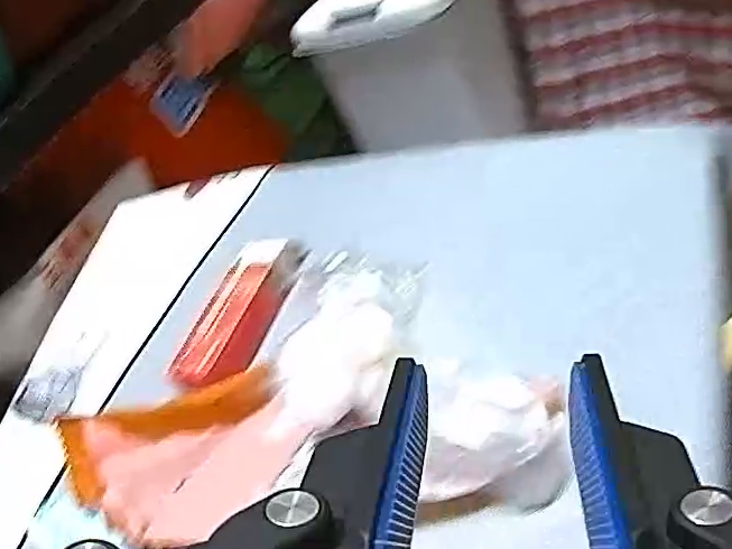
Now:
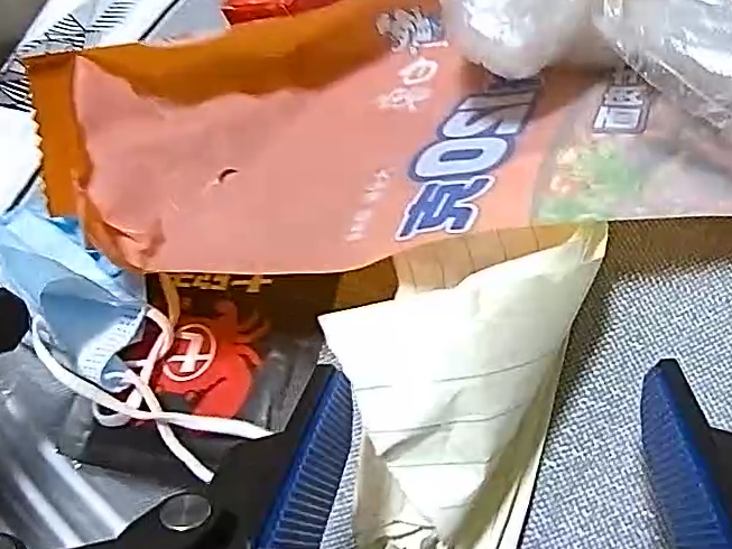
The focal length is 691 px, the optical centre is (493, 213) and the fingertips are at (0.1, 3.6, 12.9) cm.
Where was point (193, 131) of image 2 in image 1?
[160, 458]
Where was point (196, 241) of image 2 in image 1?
[170, 522]
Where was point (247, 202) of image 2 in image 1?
[198, 497]
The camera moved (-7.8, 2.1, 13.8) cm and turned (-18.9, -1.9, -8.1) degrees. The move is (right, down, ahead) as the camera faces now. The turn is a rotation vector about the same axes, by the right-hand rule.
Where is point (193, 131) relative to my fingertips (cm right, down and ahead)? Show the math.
Same point in image 1: (160, 458)
Lens distortion: too large to triangulate
Depth ≈ 18.4 cm
Right of the camera ≈ -8.6 cm
Down from the camera ≈ -2.3 cm
From the fingertips = (right, down, depth) - fingertips = (-8.6, -2.3, 18.4) - (0.1, 3.6, 12.9) = (-8.7, -5.9, 5.5) cm
Between the fingers? no
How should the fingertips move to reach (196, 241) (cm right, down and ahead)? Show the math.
Same point in image 1: (170, 522)
Lens distortion: too large to triangulate
Depth ≈ 15.5 cm
Right of the camera ≈ -7.1 cm
Down from the camera ≈ 0.7 cm
From the fingertips = (right, down, depth) - fingertips = (-7.1, 0.7, 15.5) - (0.1, 3.6, 12.9) = (-7.2, -2.9, 2.6) cm
Between the fingers? no
